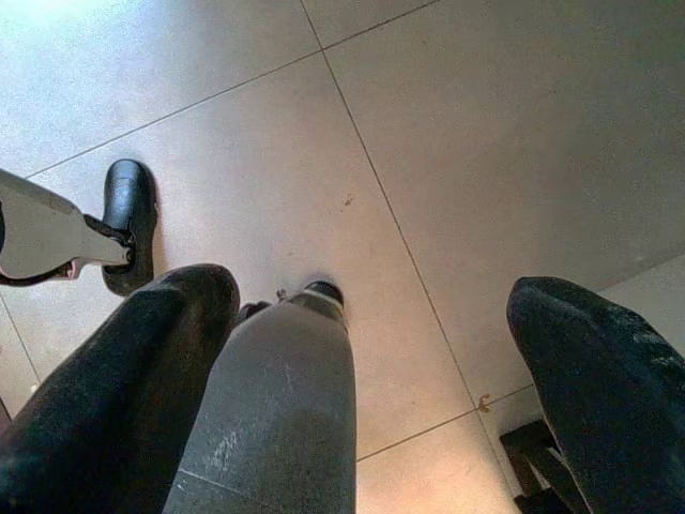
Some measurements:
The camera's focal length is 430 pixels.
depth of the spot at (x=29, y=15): 59.8 centimeters
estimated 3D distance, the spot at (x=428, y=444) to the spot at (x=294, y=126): 51.4 centimeters
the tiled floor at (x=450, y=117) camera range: 61.0 centimeters
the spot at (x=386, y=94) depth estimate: 60.6 centimeters
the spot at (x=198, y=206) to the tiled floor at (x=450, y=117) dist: 38.1 centimeters
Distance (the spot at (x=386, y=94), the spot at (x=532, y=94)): 20.8 centimeters
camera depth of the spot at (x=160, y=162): 61.7 centimeters
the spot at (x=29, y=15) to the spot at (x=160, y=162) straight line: 26.3 centimeters
